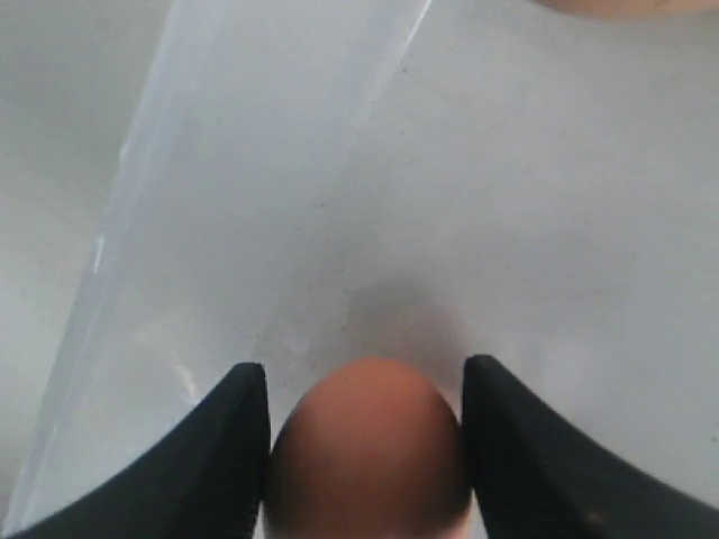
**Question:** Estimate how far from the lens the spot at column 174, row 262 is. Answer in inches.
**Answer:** 6.5

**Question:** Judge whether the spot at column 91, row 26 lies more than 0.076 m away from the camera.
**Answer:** yes

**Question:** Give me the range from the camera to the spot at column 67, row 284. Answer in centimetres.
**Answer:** 19.1

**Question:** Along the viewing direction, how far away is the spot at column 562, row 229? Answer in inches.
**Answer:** 4.4

